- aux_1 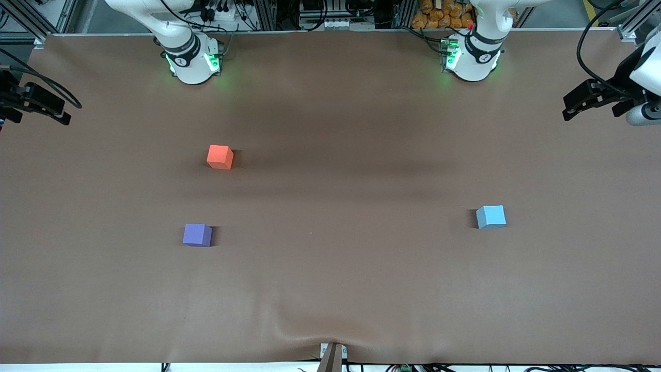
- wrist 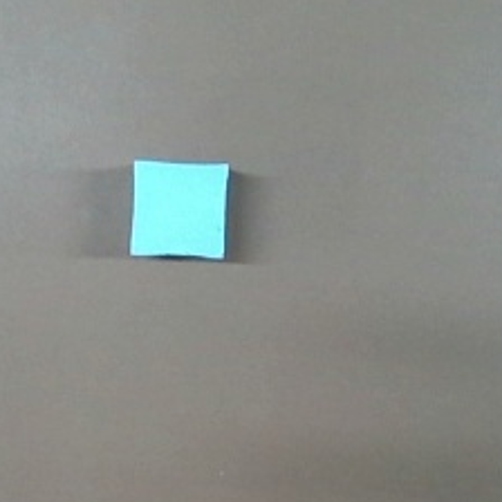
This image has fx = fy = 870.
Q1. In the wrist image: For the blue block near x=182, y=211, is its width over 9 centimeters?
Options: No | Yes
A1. No

